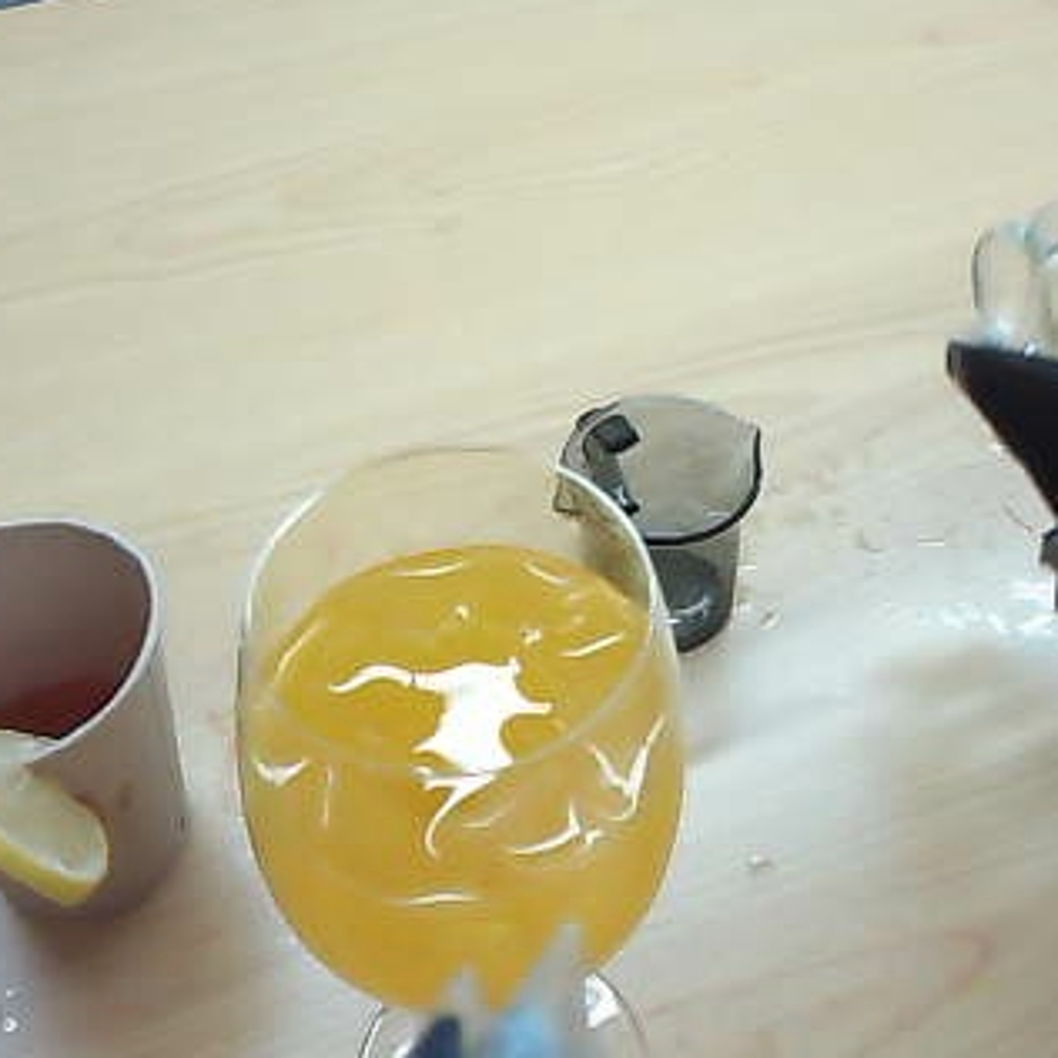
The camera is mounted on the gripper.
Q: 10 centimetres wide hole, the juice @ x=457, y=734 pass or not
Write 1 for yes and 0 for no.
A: 1
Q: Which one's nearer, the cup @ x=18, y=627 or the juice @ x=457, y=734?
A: the juice
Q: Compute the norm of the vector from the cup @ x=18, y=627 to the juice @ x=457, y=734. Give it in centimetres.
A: ~20.2 centimetres
